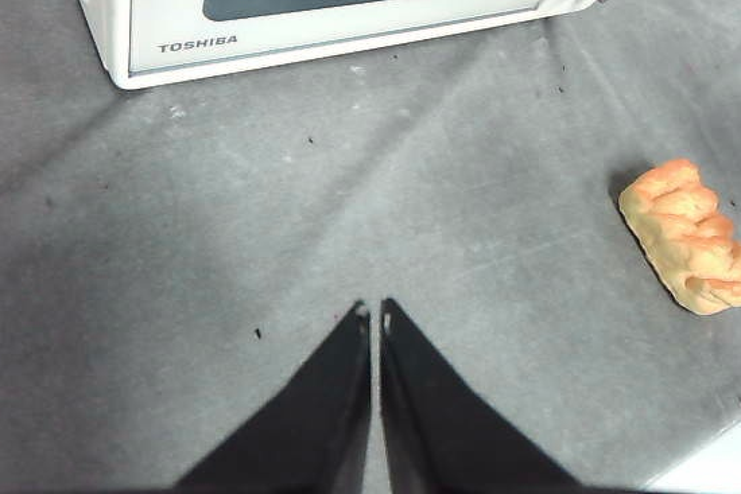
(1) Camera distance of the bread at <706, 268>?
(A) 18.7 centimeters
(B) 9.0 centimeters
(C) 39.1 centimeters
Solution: (C) 39.1 centimeters
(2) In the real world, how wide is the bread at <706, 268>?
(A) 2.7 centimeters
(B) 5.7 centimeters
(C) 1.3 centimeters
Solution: (B) 5.7 centimeters
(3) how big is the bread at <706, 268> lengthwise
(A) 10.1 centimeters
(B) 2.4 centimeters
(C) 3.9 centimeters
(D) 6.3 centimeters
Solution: (A) 10.1 centimeters
